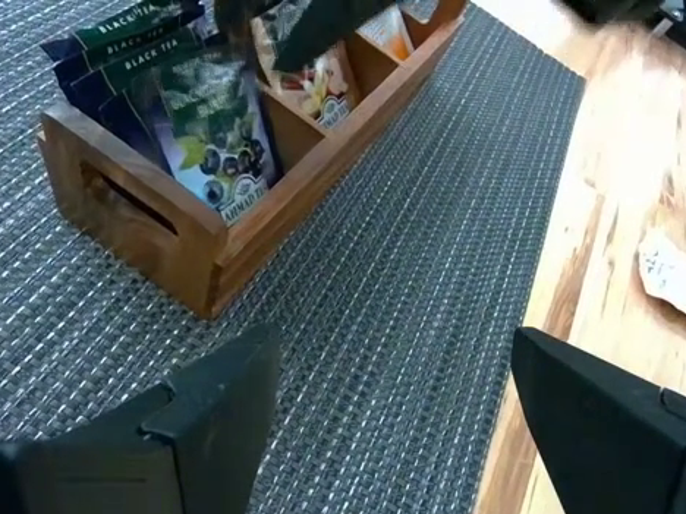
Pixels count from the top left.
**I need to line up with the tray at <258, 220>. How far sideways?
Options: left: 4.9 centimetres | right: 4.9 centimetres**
left: 4.9 centimetres

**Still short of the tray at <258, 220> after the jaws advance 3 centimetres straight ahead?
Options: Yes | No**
Yes

